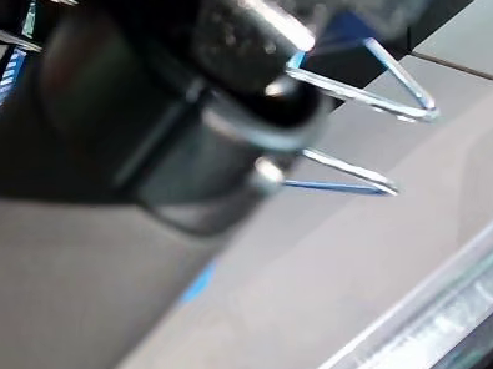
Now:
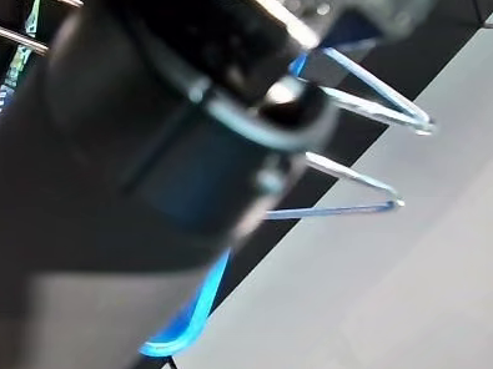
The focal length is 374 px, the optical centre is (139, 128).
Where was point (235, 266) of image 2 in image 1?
hidden
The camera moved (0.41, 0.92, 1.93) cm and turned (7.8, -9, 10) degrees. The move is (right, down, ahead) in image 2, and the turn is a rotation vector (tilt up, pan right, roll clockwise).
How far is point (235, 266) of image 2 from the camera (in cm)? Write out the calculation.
In image 1: hidden, so can't triangulate
Depth by eye ≈ 59.2 cm
